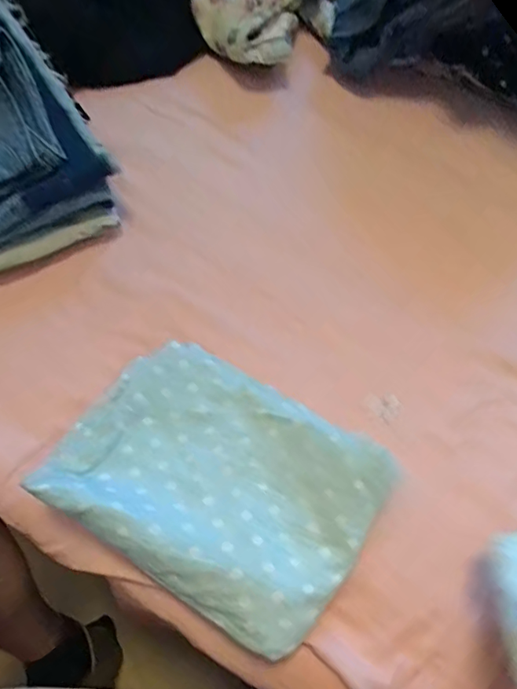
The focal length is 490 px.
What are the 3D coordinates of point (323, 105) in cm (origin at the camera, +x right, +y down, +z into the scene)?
(8.7, -30.0, 67.2)

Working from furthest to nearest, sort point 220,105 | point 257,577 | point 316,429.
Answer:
point 220,105
point 316,429
point 257,577

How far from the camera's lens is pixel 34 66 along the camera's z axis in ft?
1.86

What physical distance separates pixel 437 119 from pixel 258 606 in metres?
0.62

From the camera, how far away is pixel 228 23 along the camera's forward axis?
2.227 feet

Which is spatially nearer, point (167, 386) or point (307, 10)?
point (167, 386)

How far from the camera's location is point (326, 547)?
0.37 meters

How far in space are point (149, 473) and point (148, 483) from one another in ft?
0.03

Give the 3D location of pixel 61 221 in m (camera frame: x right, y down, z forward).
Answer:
(-0.201, -0.119, 0.543)

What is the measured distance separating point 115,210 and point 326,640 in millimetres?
475

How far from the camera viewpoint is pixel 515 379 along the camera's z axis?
0.49m

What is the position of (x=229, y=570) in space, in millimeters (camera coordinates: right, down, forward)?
(-22, 173, 349)

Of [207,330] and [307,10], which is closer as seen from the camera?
[207,330]

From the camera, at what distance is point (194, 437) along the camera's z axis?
43.0cm

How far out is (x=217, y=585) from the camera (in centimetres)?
34.9

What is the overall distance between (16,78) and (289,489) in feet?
1.64

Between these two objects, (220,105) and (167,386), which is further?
(220,105)

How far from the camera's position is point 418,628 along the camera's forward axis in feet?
1.21

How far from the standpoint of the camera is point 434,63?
2.155 feet

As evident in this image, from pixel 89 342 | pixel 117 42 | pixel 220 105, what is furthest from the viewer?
pixel 117 42

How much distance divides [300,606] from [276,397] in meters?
0.17

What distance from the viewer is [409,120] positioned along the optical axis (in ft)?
2.17

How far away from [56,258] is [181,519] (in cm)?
32.6
